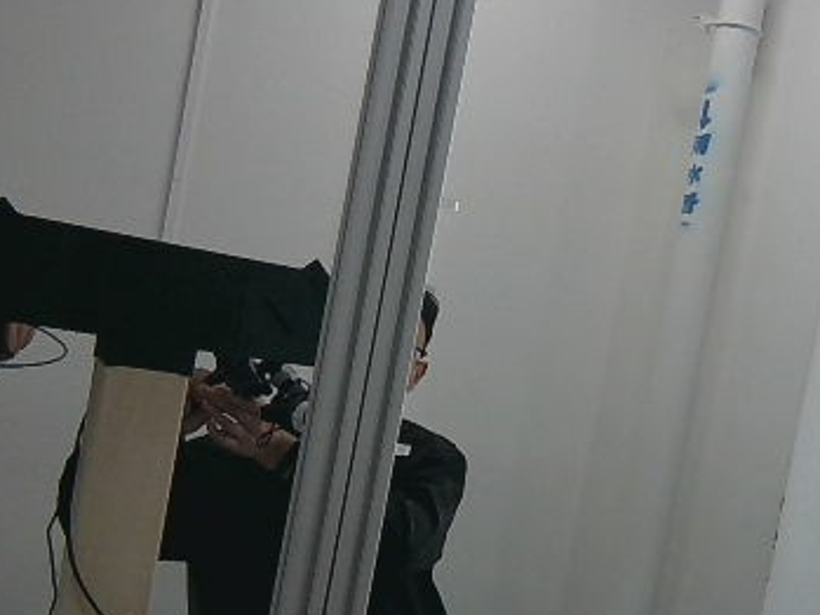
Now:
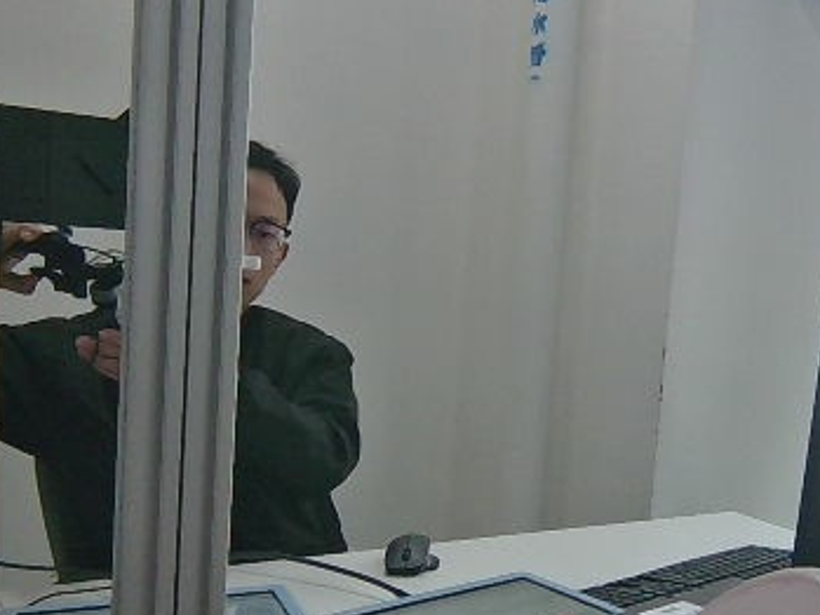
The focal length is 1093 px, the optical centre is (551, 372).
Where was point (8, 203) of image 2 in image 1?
[205, 334]
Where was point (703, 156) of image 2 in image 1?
out of view
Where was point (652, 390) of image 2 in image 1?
[767, 537]
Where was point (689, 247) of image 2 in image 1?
[818, 401]
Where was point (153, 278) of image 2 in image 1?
[321, 462]
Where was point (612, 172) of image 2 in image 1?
[749, 320]
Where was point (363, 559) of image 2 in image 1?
out of view
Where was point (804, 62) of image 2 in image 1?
out of view
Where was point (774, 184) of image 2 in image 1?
out of view
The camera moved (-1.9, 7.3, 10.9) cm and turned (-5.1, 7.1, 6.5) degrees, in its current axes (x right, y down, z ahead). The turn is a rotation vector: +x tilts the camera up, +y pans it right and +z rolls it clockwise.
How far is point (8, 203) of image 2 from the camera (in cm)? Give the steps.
Same point in image 1: (205, 334)
Lens distortion: small
Without the rotation = (205, 334) rotated by (5.1, -7.1, -6.5) degrees = (39, 282)
Shift in y = 282 - 203 = 79 px
Pixels from centre = 282 - 372 = -90 px
Depth = (focal length * move down - pixels from centre * move ahead) / shift = (1093 * 7.3 - (-90) * 10.9) / 79 = (7978.9 - (-981)) / 79 = 8959.9 / 79 = 113.4 cm
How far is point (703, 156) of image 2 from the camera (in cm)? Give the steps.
Same point in image 1: out of view, so can't triangulate
Depth by eye ≈ 252.1 cm
